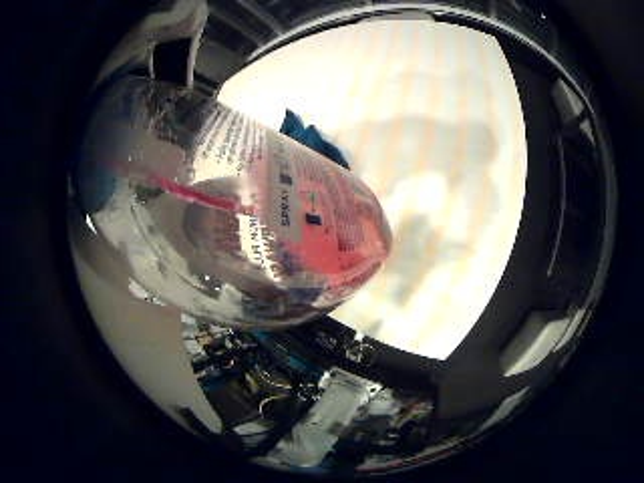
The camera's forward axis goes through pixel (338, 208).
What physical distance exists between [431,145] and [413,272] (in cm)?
24.7

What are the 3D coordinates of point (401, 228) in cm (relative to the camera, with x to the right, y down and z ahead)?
(10.9, 5.4, 27.5)

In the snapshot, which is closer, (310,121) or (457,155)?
(457,155)

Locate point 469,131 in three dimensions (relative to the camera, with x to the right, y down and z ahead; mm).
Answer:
(252, -136, 231)

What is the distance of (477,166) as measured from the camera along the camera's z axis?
22.4 cm

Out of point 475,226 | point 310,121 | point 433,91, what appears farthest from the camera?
point 310,121

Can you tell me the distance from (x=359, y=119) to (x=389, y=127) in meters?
0.075

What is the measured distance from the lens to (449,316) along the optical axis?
0.213m

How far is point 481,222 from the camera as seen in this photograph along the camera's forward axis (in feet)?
0.704

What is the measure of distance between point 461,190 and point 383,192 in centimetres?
15.1

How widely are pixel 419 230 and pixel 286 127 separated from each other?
0.409m

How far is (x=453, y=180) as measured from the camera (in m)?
0.243

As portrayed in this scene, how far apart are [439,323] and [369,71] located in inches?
24.44

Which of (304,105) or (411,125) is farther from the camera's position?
(304,105)

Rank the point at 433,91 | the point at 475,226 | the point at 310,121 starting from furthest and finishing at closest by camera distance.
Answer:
the point at 310,121 → the point at 433,91 → the point at 475,226

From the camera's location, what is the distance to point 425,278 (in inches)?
9.70

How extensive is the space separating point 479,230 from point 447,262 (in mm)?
85

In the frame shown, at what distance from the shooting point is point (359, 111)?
0.330m

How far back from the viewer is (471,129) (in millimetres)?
229

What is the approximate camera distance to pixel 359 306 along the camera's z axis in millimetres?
289

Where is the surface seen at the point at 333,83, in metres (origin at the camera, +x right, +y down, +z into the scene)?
(-0.031, -0.334, 0.370)

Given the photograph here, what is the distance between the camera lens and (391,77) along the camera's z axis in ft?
0.998

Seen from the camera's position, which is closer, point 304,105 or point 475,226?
point 475,226
